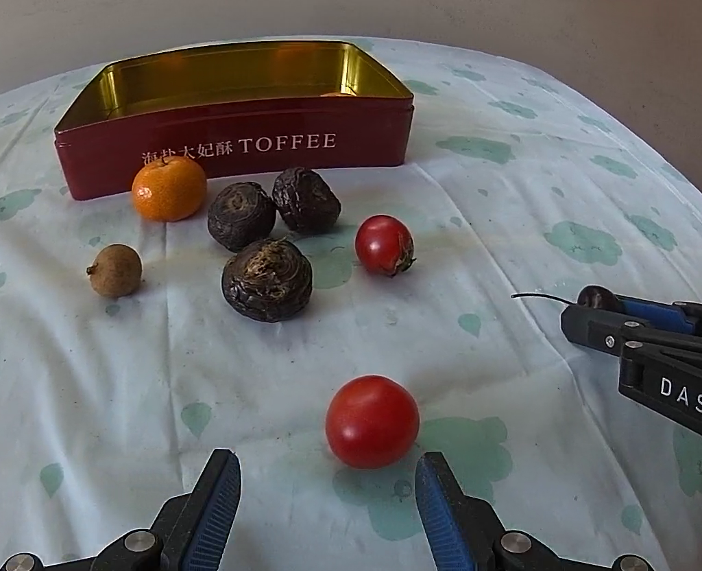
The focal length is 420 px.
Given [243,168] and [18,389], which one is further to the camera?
[243,168]

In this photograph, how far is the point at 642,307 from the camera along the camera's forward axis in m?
0.175

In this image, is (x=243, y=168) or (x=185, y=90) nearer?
(x=243, y=168)

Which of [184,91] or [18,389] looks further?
[184,91]

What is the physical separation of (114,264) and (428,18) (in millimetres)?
762

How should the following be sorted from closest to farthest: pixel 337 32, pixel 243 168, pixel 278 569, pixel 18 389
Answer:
pixel 278 569 → pixel 18 389 → pixel 243 168 → pixel 337 32

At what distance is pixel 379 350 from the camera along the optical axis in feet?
0.570

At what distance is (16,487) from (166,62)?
1.206 ft

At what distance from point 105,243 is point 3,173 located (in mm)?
187

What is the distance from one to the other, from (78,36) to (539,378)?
78.8 centimetres

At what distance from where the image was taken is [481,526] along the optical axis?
0.076 m

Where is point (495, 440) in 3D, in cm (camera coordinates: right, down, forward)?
(5.7, 5.8, 14.9)

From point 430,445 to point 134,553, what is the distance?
0.364ft

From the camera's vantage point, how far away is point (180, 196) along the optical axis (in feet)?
0.679

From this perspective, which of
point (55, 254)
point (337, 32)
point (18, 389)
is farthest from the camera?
point (337, 32)

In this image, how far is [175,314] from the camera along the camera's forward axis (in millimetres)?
174

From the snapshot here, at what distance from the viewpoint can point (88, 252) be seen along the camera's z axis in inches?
7.84

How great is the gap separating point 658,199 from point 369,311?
0.373 meters

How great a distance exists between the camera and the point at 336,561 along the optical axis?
0.368 ft

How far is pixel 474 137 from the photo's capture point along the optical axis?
0.347 metres

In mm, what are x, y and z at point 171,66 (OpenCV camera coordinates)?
(-163, -214, 336)

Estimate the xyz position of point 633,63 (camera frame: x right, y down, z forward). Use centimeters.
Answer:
(73.7, -61.4, 81.0)

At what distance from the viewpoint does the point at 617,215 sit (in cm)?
29.8
